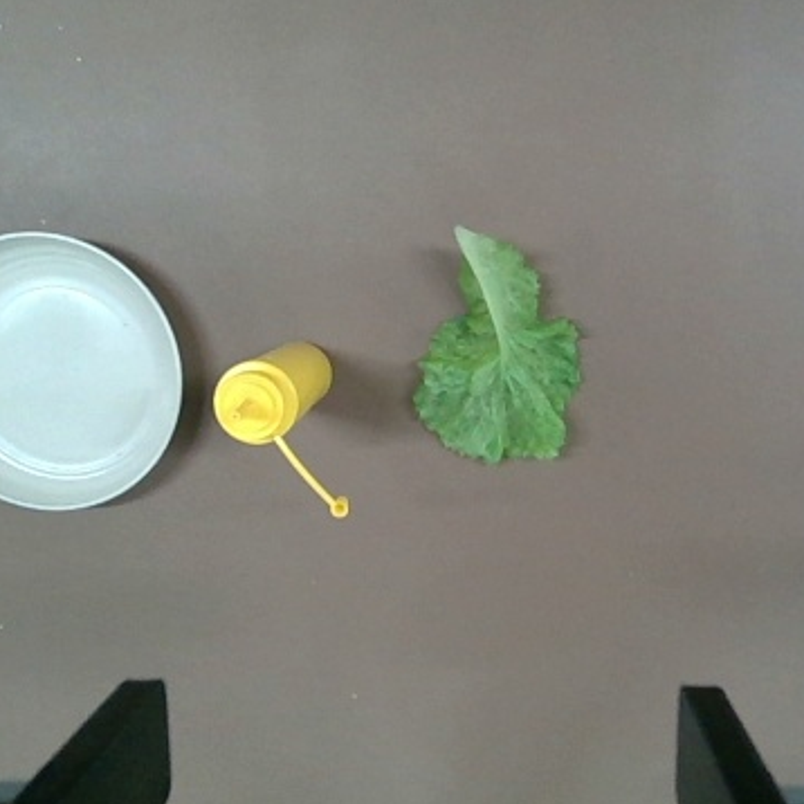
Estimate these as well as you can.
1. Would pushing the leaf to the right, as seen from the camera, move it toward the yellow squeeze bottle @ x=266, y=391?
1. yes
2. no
2.
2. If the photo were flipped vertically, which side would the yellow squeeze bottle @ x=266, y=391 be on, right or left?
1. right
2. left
2.
